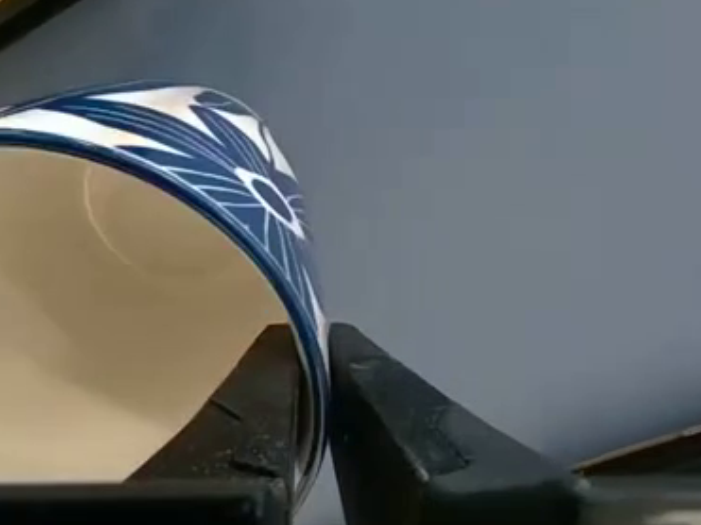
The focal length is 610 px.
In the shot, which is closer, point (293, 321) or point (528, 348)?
point (293, 321)

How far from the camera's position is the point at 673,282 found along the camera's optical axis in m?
0.207

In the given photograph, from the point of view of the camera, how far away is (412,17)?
175mm

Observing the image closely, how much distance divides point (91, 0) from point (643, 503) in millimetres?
190

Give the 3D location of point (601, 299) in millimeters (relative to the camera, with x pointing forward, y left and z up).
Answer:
(211, -79, -12)

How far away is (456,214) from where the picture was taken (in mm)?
200

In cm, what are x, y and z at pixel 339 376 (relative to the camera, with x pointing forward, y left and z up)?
(9.0, 0.2, -1.7)

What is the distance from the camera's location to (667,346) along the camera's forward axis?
21.7cm

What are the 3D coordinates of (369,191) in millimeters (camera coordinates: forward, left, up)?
(198, -5, 22)

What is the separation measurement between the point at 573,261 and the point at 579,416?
0.061 meters

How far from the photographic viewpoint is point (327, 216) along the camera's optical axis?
0.661ft

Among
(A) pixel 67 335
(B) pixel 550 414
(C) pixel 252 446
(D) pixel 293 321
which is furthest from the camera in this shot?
(B) pixel 550 414

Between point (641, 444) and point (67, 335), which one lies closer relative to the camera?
point (67, 335)

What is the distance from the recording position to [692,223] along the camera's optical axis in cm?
19.9

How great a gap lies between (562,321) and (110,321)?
145 millimetres

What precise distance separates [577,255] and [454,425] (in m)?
0.145

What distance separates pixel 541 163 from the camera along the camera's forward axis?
7.56 inches

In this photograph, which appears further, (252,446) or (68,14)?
(68,14)

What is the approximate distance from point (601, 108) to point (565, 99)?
0.010 m

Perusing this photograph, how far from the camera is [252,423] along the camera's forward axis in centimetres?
6.9

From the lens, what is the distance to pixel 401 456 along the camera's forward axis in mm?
68

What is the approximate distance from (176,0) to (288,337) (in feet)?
0.406

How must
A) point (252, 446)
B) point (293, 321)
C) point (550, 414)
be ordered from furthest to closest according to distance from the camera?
point (550, 414)
point (293, 321)
point (252, 446)
